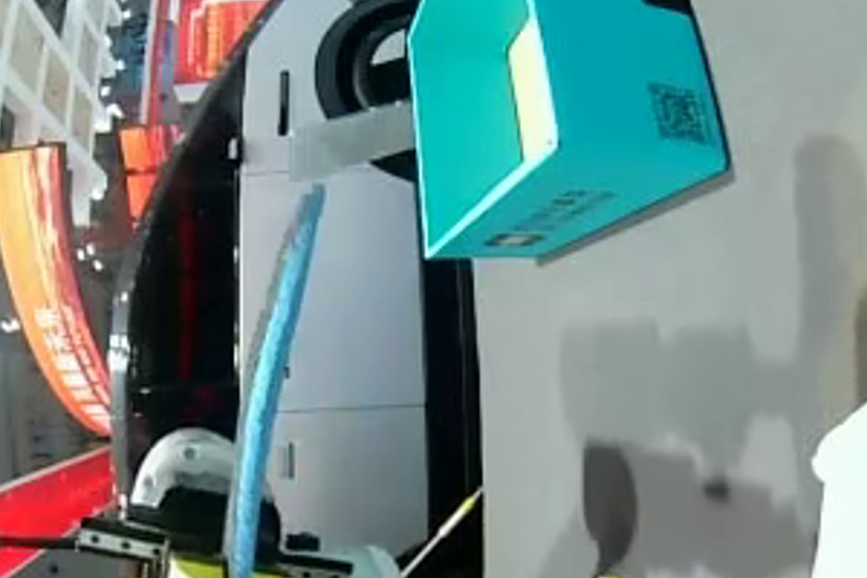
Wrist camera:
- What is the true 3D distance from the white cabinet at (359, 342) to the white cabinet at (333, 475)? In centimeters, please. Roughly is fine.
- 58 centimeters.
